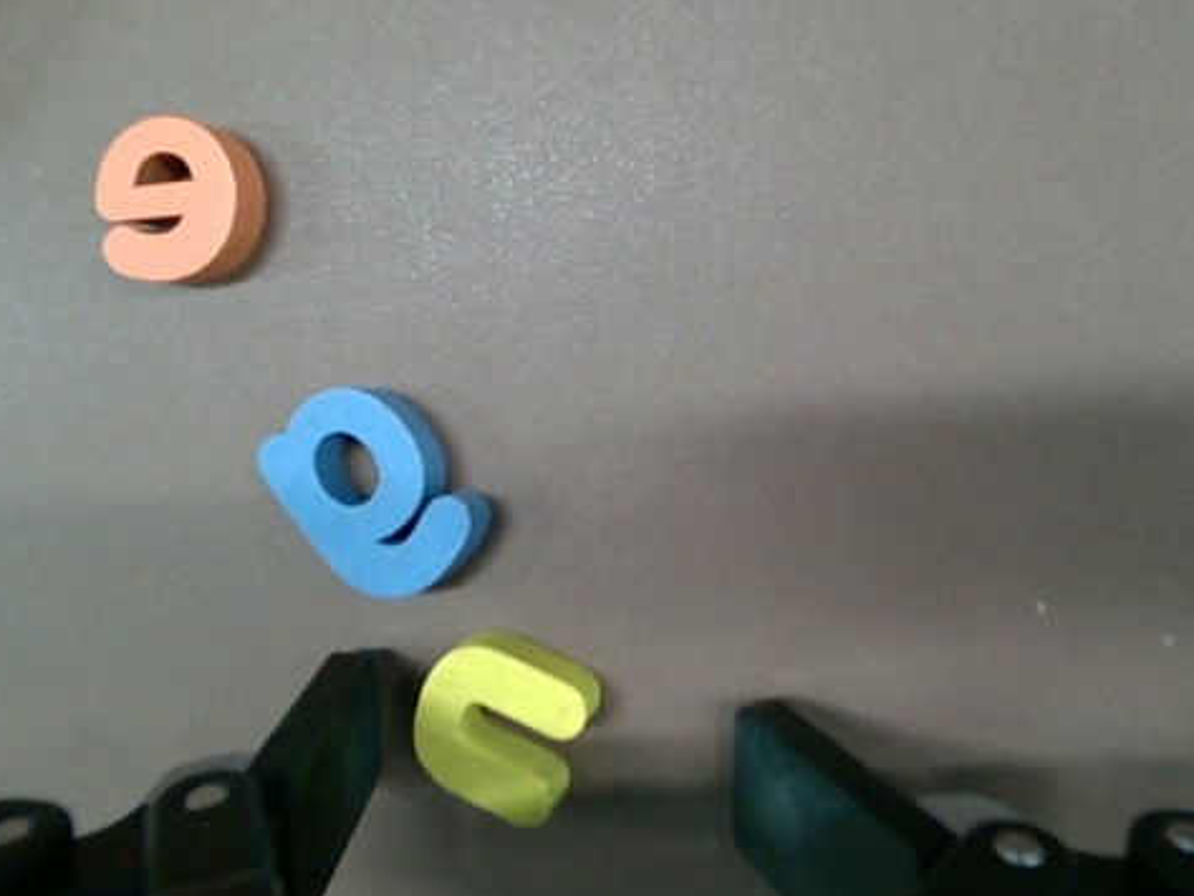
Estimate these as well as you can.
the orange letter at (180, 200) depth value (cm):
15.0
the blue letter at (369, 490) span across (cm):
3.4
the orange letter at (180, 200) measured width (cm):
2.8
